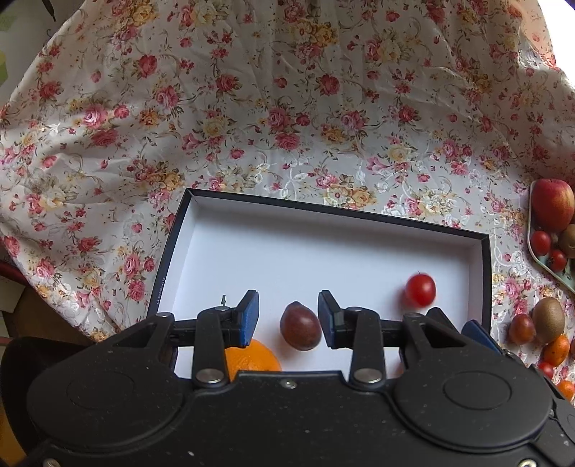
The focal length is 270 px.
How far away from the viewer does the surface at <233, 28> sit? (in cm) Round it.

22

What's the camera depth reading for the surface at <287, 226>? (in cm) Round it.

27

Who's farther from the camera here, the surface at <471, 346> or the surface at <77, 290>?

surface at <77, 290>

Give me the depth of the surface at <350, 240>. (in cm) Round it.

26

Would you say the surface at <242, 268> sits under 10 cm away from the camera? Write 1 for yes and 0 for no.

0

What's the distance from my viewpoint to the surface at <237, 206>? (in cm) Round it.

27

